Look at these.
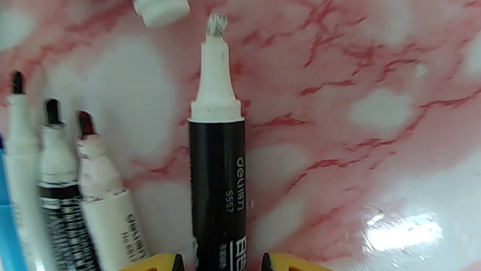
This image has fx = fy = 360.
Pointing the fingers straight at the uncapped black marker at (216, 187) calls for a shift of 4mm to the right and 21mm up.
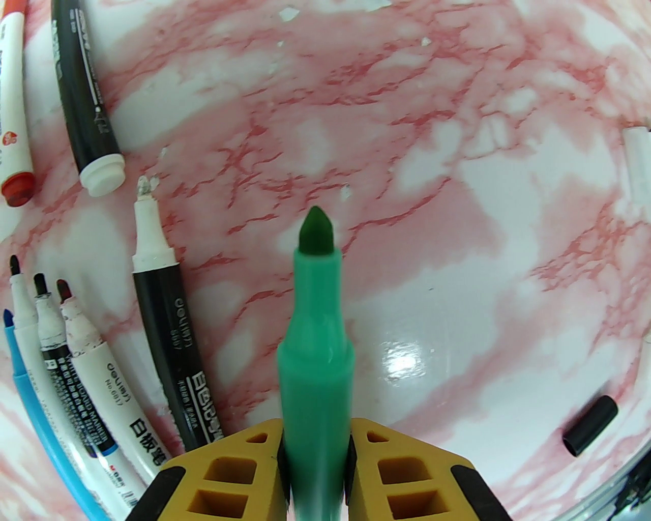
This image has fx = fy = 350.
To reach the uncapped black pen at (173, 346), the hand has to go left.
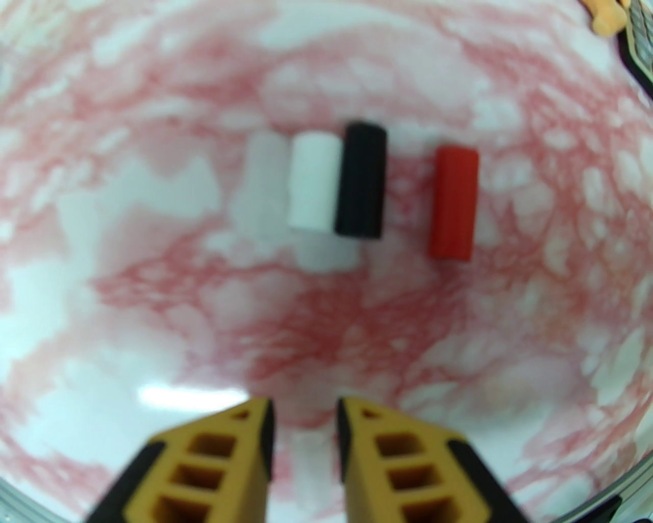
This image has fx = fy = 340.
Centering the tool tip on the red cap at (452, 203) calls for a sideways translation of 45mm to the right.
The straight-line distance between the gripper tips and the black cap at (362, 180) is 72mm.
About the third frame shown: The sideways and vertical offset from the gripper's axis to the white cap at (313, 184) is 0mm to the left and 53mm up.
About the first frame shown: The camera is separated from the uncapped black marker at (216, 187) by 88mm.
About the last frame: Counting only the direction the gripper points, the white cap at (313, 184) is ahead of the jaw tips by 46mm.
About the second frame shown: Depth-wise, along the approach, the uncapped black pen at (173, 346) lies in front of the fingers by 8mm.
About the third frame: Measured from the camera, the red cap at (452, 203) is 103mm away.
